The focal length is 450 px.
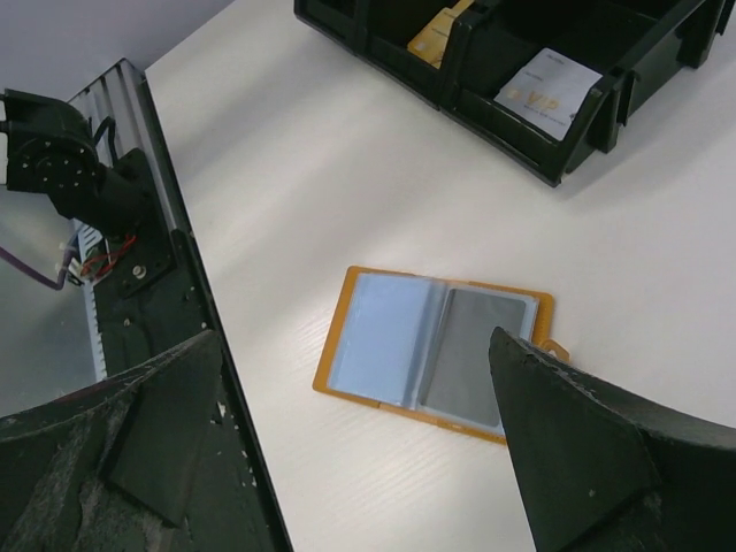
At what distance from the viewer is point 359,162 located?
0.417m

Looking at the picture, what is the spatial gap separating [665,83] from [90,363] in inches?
22.05

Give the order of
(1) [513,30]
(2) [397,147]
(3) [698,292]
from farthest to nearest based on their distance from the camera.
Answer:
(2) [397,147], (1) [513,30], (3) [698,292]

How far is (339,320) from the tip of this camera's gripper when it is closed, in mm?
209

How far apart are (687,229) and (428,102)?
216 millimetres

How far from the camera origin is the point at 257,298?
1.322ft

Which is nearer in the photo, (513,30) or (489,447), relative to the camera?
(489,447)

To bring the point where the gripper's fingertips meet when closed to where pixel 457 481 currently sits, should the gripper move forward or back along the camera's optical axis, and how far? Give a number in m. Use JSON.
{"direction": "forward", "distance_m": 0.137}

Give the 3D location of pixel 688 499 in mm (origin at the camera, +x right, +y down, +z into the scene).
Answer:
(43, 30, 60)

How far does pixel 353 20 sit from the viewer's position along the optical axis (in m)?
0.416

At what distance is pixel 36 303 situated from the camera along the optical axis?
511mm

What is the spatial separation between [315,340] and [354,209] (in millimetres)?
120

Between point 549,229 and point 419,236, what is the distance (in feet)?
0.321

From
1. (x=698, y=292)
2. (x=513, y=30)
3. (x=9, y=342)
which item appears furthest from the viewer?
(x=9, y=342)

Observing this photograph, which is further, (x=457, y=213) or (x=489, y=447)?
(x=457, y=213)

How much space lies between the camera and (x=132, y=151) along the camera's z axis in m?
0.543

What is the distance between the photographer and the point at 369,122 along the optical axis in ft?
1.411

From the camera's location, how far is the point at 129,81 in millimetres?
631

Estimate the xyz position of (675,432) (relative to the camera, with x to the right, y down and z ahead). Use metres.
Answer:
(0.050, 0.025, 0.072)

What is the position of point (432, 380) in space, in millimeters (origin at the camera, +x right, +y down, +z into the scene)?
(44, 68, 308)

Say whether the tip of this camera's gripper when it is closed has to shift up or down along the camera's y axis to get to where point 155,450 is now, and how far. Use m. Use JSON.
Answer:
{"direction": "down", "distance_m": 0.018}

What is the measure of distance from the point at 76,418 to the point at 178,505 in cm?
4.9

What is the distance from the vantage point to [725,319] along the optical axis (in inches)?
10.43

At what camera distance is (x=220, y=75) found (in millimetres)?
555

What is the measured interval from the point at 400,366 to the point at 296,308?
111 mm

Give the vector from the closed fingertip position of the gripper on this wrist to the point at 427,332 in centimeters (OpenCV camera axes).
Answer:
(4.6, 1.8, 17.3)

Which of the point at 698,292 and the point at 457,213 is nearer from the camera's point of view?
the point at 698,292
